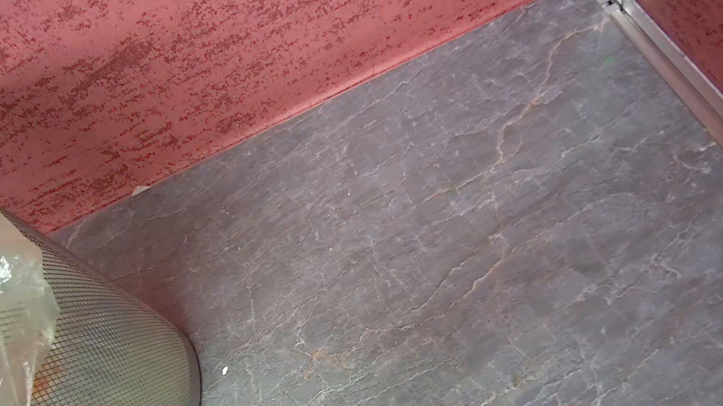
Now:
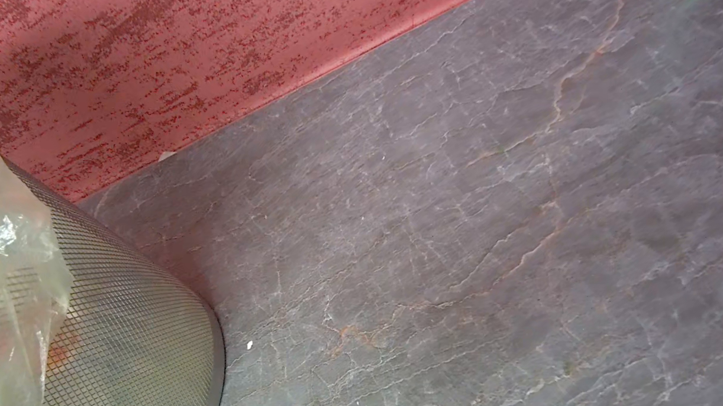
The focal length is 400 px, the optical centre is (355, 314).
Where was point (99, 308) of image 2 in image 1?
[81, 338]
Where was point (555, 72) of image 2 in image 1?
[498, 120]
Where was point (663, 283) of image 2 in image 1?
[592, 303]
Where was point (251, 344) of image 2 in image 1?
[226, 370]
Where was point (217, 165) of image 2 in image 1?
[191, 200]
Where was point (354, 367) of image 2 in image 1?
[325, 387]
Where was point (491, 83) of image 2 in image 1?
[443, 128]
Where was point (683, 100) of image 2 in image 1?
[603, 146]
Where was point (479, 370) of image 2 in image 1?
[439, 386]
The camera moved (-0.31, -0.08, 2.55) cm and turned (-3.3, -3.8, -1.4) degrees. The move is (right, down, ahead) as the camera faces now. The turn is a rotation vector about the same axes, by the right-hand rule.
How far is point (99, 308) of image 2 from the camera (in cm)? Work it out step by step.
Match in image 1: (81, 338)
Lens distortion: small
Corrected for the turn = (81, 338) rotated by (3.3, 3.8, 1.4) degrees = (118, 308)
Parallax in x = 118 - 99 = 19 px
Pixels from centre = 118 - 355 = -237 px
Depth = (focal length × move right - pixels from centre × move ahead) / parallax = (400 × (-0.31) - (-237) × 2.55) / 19 = (-124 - (-604.35)) / 19 = 480.35 / 19 = 25.3 cm
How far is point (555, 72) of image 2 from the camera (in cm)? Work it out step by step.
Match in image 1: (498, 120)
Lens distortion: small, but non-square pixels can throw off triangulation
Depth by eye ≈ 34.0 cm
